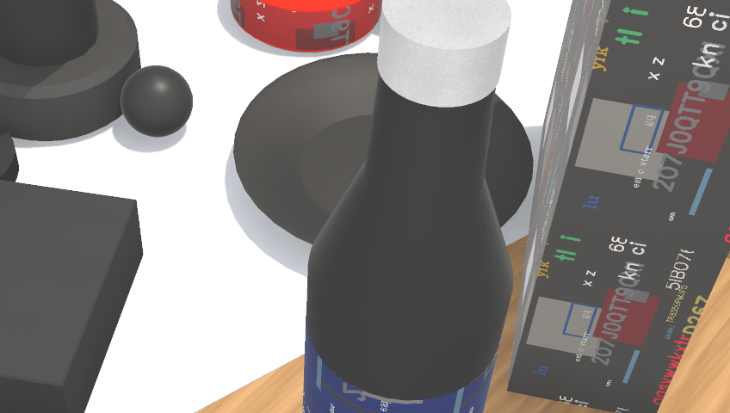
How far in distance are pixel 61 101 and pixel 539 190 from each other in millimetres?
227

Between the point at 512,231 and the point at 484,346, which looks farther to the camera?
the point at 512,231

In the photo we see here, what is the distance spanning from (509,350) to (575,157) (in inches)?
5.45

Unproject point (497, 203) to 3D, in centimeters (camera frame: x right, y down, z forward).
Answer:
(6.1, -0.1, 51.8)

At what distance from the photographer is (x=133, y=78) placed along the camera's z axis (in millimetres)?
537

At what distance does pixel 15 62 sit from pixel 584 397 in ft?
1.000

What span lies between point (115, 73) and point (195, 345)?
0.149 meters

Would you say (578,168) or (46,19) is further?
(46,19)

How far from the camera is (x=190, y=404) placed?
45.1cm

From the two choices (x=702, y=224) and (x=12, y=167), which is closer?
(x=702, y=224)

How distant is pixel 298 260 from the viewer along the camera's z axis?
1.662ft

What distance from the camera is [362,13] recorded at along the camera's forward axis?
1.972 ft

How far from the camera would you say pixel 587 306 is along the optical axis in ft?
1.366

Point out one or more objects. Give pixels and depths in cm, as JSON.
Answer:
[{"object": "ball", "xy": [157, 101], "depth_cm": 53.1}]

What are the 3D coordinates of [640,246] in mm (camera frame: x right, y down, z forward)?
(95, 14, 389)

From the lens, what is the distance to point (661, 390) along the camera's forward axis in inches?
17.43

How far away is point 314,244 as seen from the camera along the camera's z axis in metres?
0.326

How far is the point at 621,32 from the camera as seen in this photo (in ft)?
1.075
